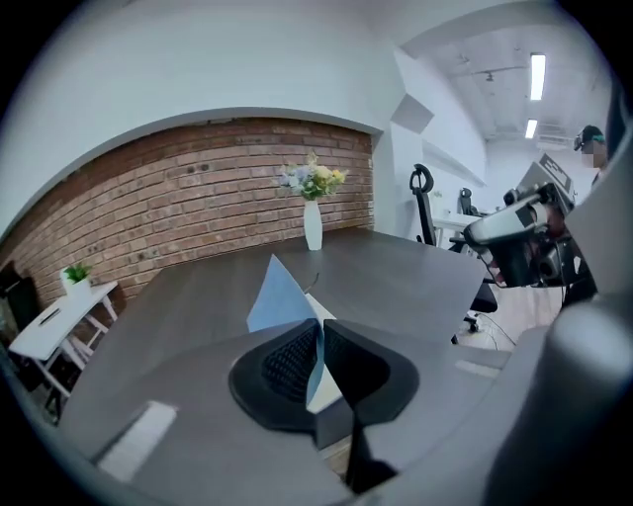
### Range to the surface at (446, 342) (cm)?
I'd estimate 17.8 cm.

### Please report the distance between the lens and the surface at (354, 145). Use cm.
Maybe 86.6 cm.

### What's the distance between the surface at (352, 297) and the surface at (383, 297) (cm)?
~7.0 cm

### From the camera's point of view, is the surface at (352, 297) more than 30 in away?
no

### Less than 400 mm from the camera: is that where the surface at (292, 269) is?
no

